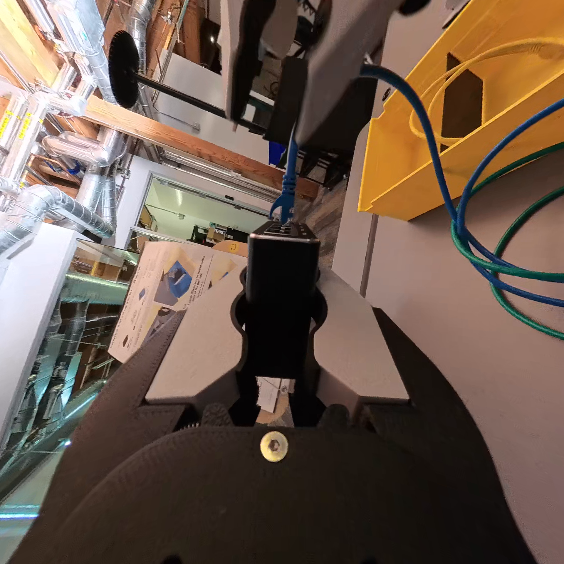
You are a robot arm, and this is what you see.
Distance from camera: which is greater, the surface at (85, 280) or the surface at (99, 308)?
the surface at (99, 308)
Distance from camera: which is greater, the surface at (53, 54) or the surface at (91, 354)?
the surface at (91, 354)
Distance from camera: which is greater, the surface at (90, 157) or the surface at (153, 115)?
the surface at (153, 115)
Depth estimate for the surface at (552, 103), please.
approximately 0.21 m
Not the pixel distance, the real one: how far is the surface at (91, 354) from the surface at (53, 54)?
approximately 4.90 m
